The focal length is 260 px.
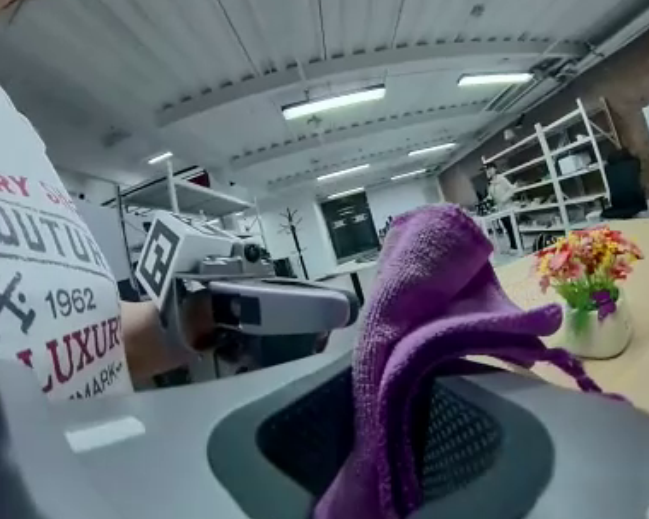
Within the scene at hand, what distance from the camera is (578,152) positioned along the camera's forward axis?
102.09 inches

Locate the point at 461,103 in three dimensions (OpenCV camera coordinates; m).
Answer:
(2.483, -2.931, 3.831)

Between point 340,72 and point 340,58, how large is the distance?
0.175 meters

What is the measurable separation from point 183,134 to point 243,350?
3791 millimetres

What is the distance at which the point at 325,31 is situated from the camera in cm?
189.0

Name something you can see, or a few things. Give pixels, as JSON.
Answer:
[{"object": "pot", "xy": [596, 332]}, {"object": "cloth", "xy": [424, 291]}]

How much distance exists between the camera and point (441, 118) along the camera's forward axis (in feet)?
13.111

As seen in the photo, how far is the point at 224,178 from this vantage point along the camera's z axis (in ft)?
14.003

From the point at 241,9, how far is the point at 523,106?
16.777 feet

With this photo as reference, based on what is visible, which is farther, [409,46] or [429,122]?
[429,122]

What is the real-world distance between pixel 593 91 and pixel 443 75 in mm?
2478

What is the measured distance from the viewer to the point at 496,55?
2.098 m

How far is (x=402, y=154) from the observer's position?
4.998 metres

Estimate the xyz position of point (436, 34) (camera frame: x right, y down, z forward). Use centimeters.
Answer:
(110.4, -244.1, 200.3)

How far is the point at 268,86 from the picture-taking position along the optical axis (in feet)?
7.877

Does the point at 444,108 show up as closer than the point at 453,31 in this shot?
No

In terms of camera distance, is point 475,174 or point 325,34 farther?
point 475,174

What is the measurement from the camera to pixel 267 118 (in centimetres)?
337.2
